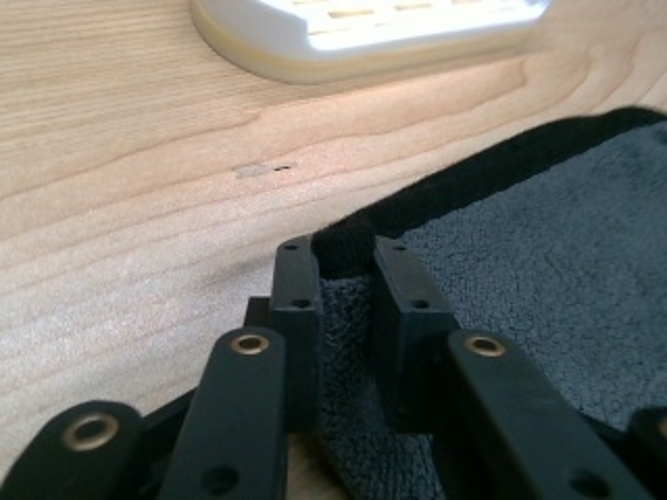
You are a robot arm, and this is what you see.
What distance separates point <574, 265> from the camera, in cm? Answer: 13.8 cm
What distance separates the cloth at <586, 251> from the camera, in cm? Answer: 14.5 cm
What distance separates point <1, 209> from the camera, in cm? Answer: 10.1 cm
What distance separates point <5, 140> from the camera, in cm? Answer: 10.9 cm
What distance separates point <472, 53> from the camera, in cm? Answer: 19.8 cm
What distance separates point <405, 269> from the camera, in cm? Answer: 8.8 cm
